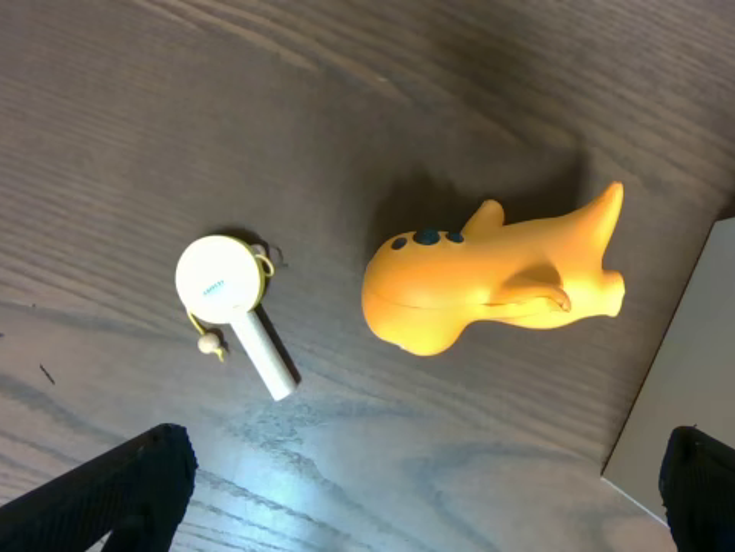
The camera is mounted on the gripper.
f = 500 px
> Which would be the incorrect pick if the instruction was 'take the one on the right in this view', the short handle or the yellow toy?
The short handle
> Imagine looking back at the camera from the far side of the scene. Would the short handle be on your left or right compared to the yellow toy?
Right
